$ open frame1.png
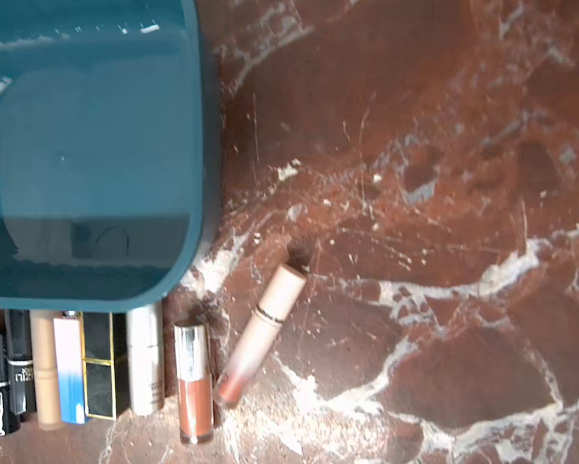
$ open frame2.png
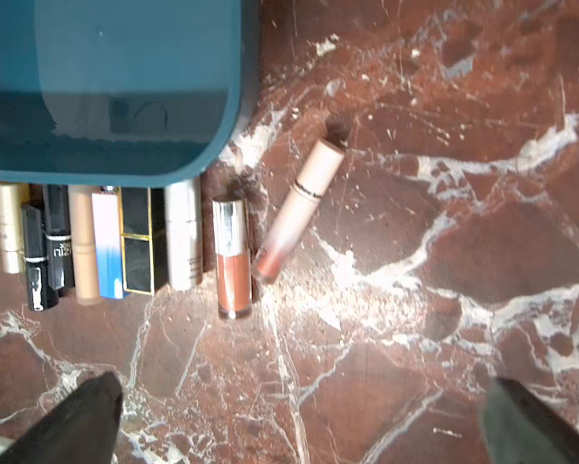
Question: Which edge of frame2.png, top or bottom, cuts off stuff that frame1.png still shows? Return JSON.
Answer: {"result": "top"}

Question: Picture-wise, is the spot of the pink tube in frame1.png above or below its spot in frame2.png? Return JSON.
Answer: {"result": "below"}

